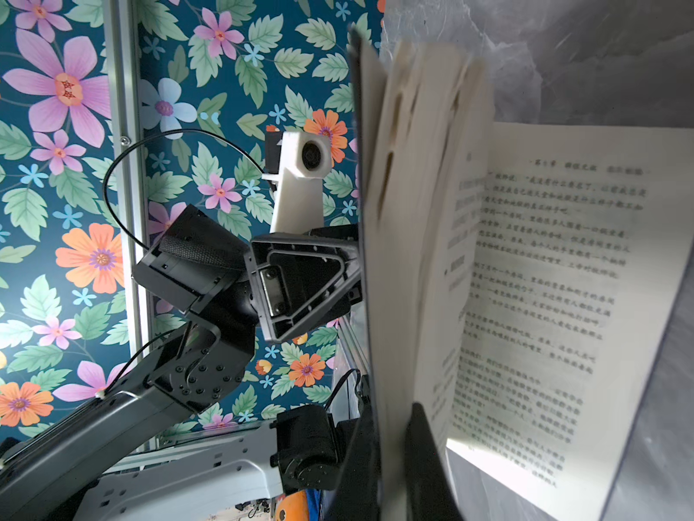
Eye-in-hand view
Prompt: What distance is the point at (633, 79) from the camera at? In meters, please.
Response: 0.132m

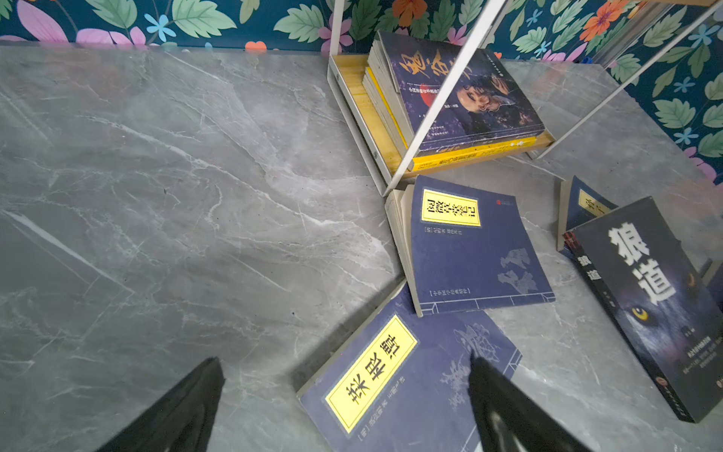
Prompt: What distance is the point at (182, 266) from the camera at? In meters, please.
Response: 0.231m

